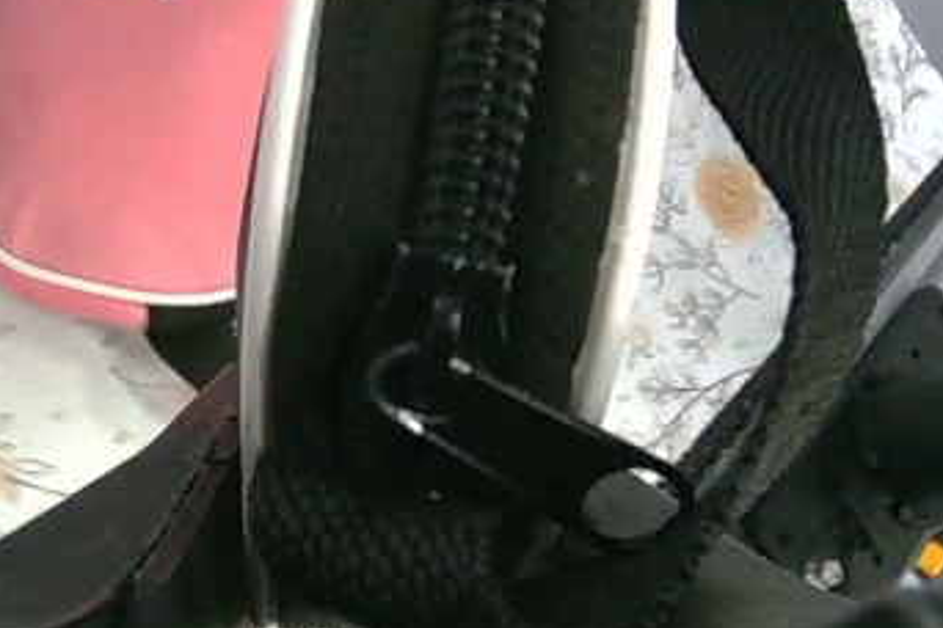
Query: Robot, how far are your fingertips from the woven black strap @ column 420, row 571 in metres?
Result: 0.069 m from the fingertips.
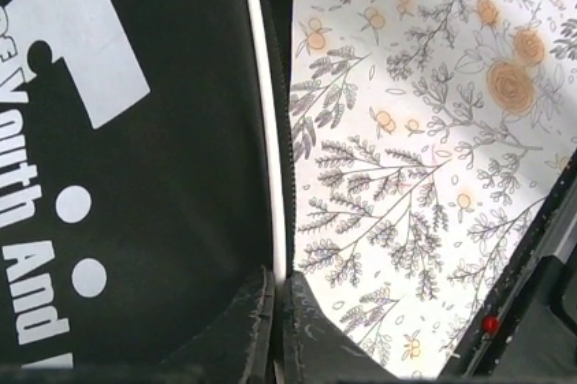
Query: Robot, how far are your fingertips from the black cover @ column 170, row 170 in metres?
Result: 0.051 m from the fingertips.
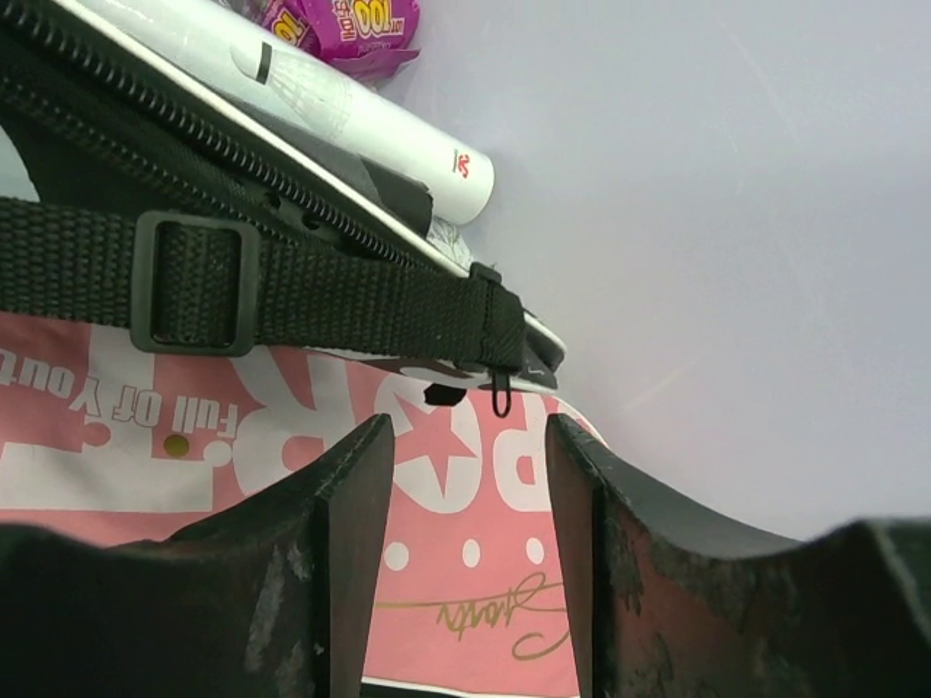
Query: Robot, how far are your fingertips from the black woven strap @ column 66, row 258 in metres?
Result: 0.093 m from the fingertips.
